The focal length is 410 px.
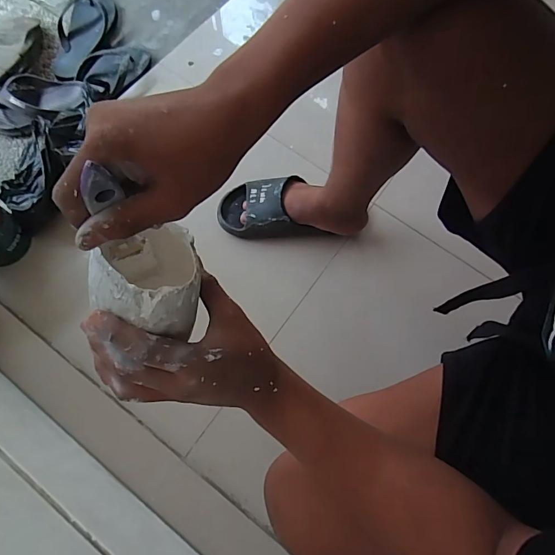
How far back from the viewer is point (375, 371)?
80.5 cm

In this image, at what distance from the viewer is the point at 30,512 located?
451 mm

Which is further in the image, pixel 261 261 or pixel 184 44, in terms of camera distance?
pixel 184 44

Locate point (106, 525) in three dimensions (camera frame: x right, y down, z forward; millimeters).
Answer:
(-213, 309, 528)

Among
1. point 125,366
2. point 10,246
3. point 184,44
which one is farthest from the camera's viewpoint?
point 184,44

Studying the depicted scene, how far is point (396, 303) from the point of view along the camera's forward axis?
799 mm

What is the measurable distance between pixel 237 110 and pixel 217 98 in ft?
0.05

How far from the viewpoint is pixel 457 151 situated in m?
0.38

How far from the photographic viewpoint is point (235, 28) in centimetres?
95.7

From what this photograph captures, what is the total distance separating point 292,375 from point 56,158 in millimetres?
622

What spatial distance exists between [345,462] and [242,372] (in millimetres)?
114

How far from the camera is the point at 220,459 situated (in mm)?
700

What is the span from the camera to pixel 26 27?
89.0 cm

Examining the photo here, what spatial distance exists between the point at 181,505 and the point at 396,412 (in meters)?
0.42

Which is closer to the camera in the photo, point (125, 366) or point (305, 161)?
point (125, 366)

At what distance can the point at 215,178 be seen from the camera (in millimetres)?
265

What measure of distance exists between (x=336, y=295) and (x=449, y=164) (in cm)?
42.3

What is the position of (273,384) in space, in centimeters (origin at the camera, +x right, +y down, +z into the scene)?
(-0.3, 9.2, 35.9)

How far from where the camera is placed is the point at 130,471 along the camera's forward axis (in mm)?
663

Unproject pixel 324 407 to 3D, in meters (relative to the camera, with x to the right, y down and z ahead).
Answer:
(0.042, 0.114, 0.365)

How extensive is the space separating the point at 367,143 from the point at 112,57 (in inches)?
28.50

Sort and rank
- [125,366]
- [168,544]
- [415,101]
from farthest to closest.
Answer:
[168,544], [415,101], [125,366]
